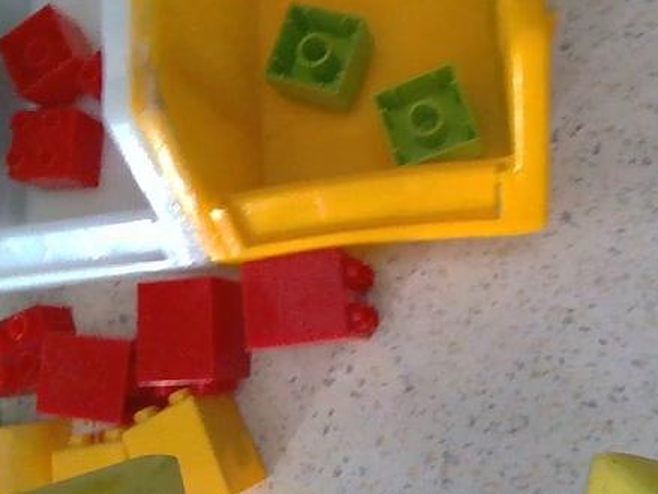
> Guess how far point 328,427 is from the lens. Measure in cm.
Around 22.8 cm.
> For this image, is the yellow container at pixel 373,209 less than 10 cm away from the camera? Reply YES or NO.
NO.
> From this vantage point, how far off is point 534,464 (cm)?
Around 20.3 cm.
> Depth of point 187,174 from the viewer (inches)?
Around 7.6 in.
